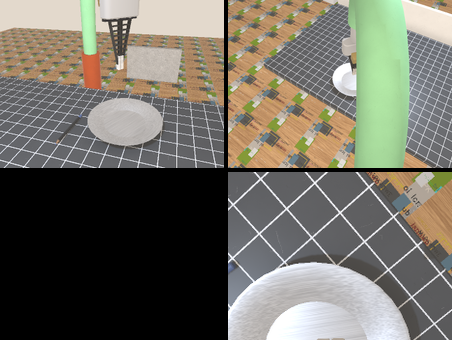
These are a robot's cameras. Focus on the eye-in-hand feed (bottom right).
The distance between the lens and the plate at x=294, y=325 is 0.273 metres.
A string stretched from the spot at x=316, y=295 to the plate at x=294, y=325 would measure 0.040 metres.
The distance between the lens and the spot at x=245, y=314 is 0.264 metres.
